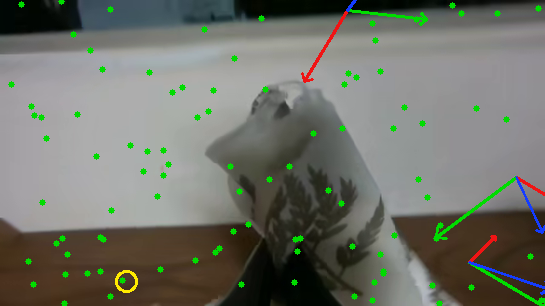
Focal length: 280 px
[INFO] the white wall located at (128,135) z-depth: 40.0 centimetres
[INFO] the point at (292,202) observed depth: 9.6 centimetres
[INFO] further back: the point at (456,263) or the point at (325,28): the point at (456,263)
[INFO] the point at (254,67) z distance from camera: 34.1 centimetres
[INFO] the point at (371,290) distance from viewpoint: 9.3 centimetres
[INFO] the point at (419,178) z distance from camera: 48.6 centimetres
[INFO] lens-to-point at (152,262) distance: 51.9 centimetres
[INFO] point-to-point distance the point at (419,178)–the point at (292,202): 46.3 centimetres
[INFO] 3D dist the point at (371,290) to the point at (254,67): 29.7 centimetres
